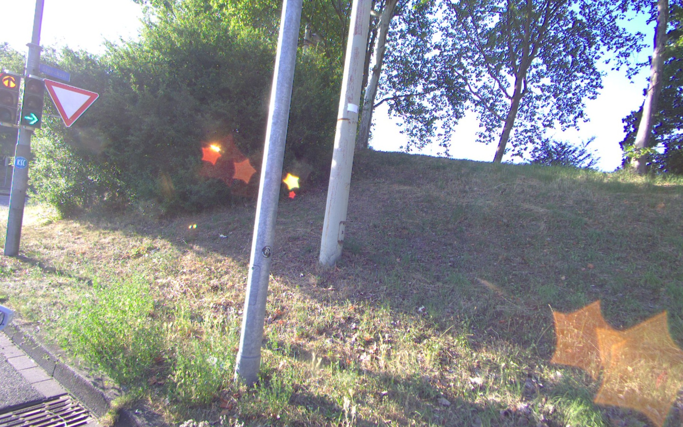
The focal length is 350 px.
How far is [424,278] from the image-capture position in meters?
5.21

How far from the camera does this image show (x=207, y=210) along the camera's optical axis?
8872 mm

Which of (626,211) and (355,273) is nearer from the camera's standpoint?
(355,273)

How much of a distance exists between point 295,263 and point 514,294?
10.6 feet

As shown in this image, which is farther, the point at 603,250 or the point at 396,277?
the point at 603,250

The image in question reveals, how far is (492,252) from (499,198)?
10.1 feet

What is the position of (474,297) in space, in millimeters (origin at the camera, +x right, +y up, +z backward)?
(1745, -944, -4649)

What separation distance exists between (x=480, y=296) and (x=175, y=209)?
747cm

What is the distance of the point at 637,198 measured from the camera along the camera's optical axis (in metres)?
8.10

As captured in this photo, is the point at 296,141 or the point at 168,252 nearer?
the point at 168,252

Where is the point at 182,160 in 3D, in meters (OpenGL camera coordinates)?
(-4.39, 1.64, -9.58)

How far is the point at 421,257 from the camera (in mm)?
6000

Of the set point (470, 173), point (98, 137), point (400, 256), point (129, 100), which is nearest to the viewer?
point (400, 256)

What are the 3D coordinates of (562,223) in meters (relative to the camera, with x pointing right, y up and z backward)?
(4.49, -0.01, -7.16)

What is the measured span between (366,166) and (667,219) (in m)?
7.97

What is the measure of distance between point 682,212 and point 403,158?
7.70 m

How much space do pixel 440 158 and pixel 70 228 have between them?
11.2 meters

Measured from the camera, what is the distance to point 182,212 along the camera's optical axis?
8.68 metres

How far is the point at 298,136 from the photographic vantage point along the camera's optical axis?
9.94 meters

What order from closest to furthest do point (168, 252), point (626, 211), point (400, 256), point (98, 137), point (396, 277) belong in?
1. point (396, 277)
2. point (400, 256)
3. point (168, 252)
4. point (626, 211)
5. point (98, 137)

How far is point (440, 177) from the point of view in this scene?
10639mm

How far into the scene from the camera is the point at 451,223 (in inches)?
290

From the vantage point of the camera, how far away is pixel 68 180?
9827mm
